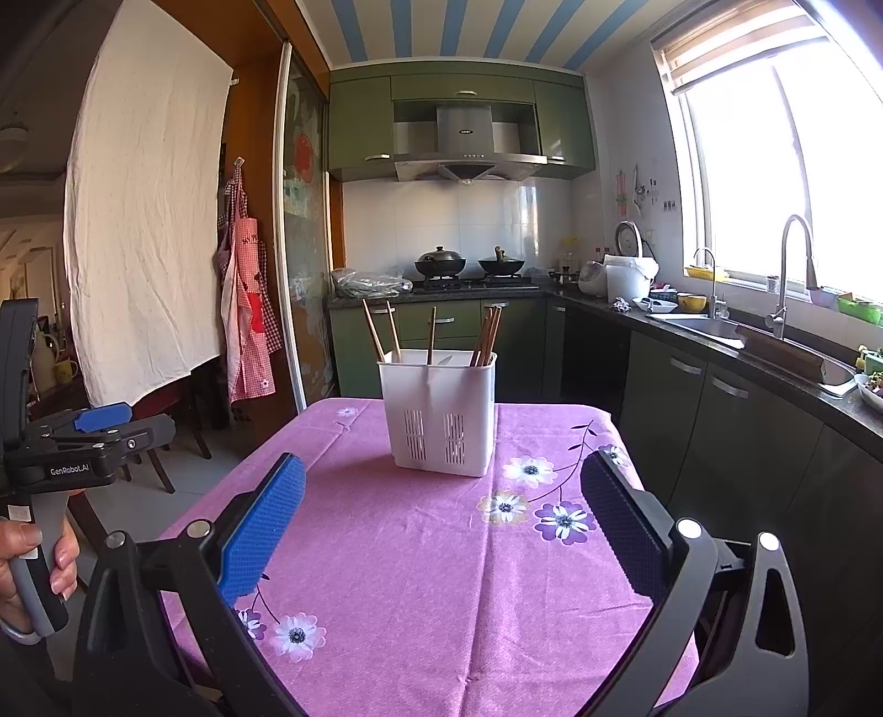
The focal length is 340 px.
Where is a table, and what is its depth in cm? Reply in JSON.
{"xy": [420, 579], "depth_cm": 27.8}
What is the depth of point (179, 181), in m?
0.85
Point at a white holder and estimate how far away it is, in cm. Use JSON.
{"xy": [442, 411], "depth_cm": 41.5}
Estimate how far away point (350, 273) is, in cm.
191.2
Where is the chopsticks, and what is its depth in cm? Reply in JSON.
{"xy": [484, 337], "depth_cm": 36.7}
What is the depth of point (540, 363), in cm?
204.3
